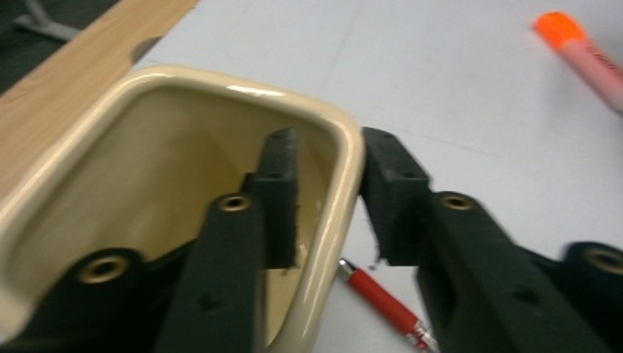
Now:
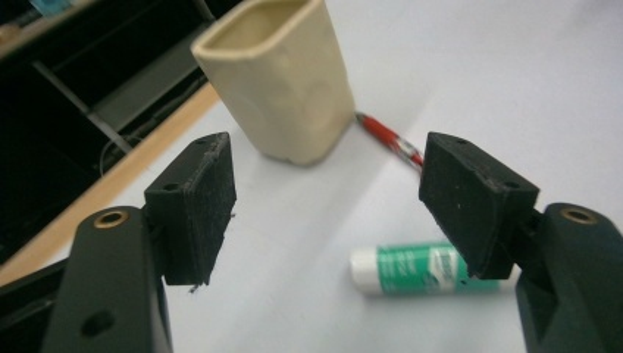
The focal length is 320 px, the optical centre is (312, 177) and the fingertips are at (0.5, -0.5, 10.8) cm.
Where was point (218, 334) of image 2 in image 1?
out of view
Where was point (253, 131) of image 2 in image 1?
out of view
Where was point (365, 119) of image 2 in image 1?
[351, 272]
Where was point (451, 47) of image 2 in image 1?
[426, 132]
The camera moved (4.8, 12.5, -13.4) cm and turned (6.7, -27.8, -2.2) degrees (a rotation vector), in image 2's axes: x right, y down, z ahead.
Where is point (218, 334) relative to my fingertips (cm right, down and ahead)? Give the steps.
Match in image 1: out of view, so can't triangulate
Depth: about 19.9 cm
Right of the camera = (x - centre x) * depth / focal length = (218 - 312) * 19.9 / 320 = -5.8 cm
Down from the camera = (y - centre y) * depth / focal length = (334 - 177) * 19.9 / 320 = 9.8 cm
Offset = (right, down, depth) - fingertips = (-5.8, 9.8, 19.9) - (0.5, -0.5, 10.8) = (-6.3, 10.3, 9.1) cm
Between the fingers? no
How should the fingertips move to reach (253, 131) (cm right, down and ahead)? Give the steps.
Match in image 1: out of view, so can't triangulate
Depth: about 26.0 cm
Right of the camera = (x - centre x) * depth / focal length = (253 - 312) * 26.0 / 320 = -4.8 cm
Down from the camera = (y - centre y) * depth / focal length = (131 - 177) * 26.0 / 320 = -3.7 cm
Offset = (right, down, depth) - fingertips = (-4.8, -3.7, 26.0) - (0.5, -0.5, 10.8) = (-5.3, -3.2, 15.2) cm
Between the fingers? no
